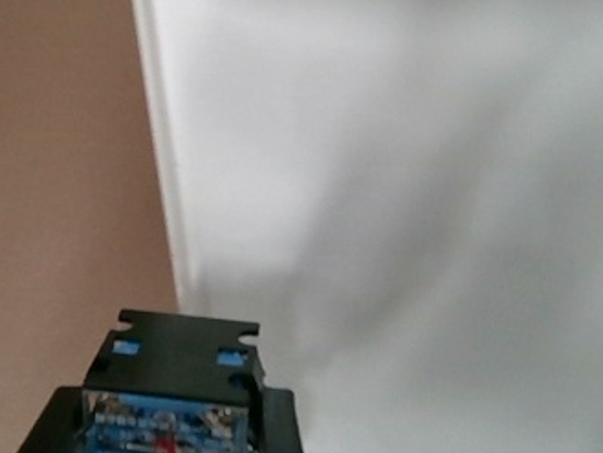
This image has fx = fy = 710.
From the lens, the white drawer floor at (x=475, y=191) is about 207 mm away.
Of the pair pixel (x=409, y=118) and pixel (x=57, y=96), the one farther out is pixel (x=57, y=96).
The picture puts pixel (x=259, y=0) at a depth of 205 mm.
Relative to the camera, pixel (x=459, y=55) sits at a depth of 193 mm.
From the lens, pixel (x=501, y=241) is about 210 mm away.
